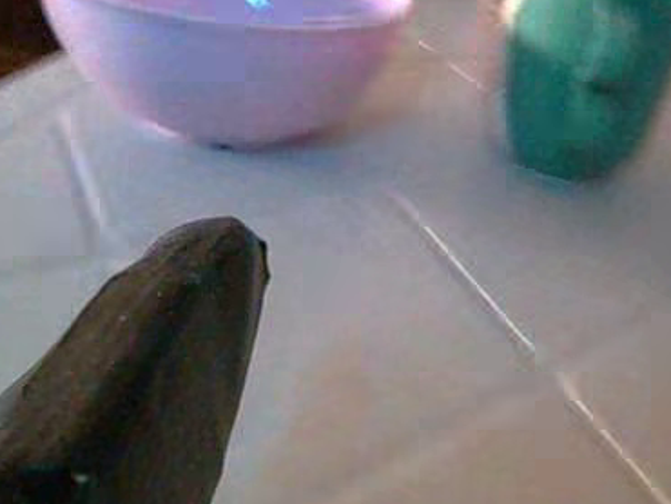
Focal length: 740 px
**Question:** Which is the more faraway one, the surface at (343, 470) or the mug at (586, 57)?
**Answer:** mug at (586, 57)

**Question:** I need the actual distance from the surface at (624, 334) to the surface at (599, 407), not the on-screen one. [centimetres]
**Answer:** 3.6

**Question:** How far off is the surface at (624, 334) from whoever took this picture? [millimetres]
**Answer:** 217

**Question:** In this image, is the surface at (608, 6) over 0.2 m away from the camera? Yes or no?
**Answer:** Yes

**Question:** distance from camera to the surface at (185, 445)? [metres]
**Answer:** 0.076

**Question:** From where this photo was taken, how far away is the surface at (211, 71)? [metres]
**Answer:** 0.239

